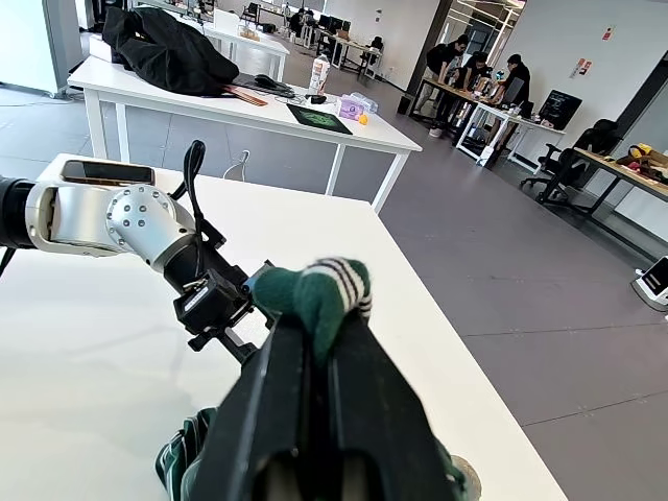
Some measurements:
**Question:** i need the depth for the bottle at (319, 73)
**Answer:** 55.0 in

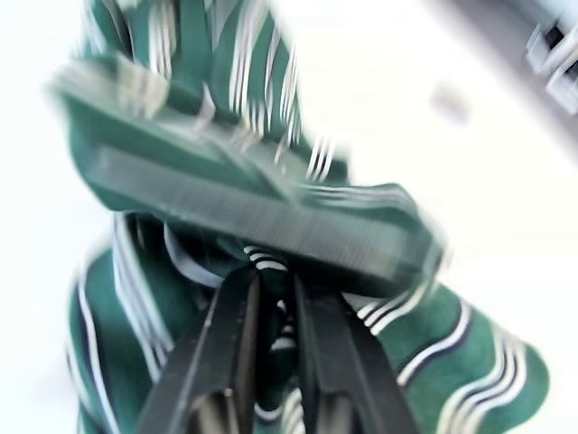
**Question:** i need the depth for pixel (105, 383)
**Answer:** 3.0 in

